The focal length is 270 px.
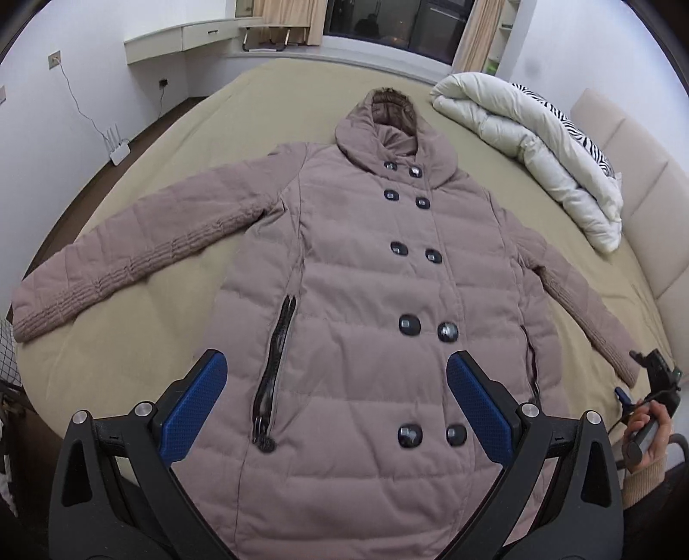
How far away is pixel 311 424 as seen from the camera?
24.2 cm

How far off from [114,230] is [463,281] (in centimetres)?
56.7

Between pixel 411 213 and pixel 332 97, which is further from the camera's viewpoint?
pixel 332 97

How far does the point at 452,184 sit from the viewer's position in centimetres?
51.5

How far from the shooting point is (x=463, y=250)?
0.41 m

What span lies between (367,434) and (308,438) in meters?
0.06

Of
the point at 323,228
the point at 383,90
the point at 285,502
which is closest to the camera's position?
the point at 285,502

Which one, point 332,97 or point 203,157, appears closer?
point 203,157

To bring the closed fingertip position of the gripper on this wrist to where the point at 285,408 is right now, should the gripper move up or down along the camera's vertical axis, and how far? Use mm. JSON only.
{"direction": "down", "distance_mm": 93}

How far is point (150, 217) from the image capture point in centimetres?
35.3

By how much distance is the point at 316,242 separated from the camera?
36.5 centimetres

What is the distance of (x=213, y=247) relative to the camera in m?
0.36

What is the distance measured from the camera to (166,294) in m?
0.31

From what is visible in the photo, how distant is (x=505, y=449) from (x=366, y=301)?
26.8cm

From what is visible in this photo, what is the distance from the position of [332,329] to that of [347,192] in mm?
252

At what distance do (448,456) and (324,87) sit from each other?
1083 millimetres

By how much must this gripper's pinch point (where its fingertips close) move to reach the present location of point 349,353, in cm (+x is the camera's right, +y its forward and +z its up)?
(1.1, 15.9, -4.4)

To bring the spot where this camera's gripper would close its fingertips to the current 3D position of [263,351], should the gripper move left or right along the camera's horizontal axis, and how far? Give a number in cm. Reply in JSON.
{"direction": "left", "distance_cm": 8.2}

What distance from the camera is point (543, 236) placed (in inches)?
19.15

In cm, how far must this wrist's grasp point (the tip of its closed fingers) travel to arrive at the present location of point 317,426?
15.8

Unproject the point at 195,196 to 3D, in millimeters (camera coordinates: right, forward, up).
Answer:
(-238, 386, 141)

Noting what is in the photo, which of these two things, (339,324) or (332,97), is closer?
(339,324)

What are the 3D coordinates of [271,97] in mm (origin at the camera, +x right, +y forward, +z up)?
(-217, 695, 588)

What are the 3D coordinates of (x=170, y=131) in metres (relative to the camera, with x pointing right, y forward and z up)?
(-0.467, 0.551, 0.415)

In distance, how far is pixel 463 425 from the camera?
252 mm

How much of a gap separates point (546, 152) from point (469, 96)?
0.36 m

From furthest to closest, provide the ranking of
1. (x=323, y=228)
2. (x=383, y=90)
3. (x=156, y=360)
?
1. (x=383, y=90)
2. (x=323, y=228)
3. (x=156, y=360)
